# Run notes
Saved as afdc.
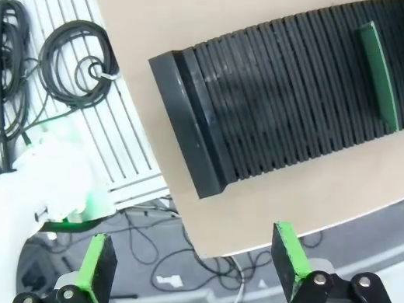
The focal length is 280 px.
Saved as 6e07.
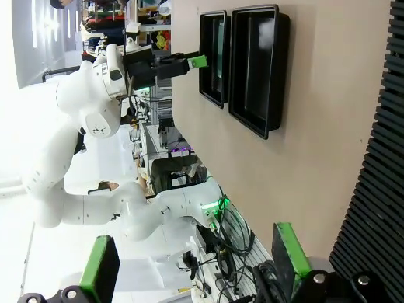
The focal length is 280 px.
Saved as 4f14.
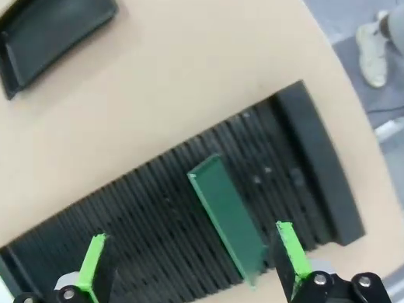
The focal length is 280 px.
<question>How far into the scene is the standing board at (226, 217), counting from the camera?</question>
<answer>237 mm</answer>
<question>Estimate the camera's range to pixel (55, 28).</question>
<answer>319 mm</answer>
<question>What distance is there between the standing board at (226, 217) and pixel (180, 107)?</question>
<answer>136 mm</answer>
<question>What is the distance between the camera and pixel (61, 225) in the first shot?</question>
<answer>514 mm</answer>
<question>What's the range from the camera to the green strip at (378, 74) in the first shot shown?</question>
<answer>265 mm</answer>
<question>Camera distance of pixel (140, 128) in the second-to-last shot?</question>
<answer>2790 mm</answer>
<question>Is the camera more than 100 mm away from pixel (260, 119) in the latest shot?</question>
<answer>yes</answer>
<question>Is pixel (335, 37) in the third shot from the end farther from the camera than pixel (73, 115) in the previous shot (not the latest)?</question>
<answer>no</answer>
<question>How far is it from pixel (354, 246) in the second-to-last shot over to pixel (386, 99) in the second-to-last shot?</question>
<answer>153 mm</answer>
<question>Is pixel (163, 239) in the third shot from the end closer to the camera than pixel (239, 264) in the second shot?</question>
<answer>no</answer>
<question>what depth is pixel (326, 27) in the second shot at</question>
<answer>282 mm</answer>
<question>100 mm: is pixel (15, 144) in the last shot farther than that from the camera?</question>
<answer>yes</answer>
